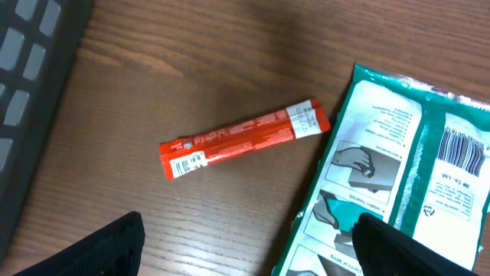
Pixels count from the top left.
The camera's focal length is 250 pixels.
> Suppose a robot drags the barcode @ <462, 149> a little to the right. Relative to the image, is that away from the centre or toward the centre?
away from the centre
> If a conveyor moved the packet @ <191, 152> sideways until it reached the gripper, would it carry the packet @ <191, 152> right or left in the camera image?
right
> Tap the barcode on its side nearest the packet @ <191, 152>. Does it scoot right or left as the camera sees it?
right
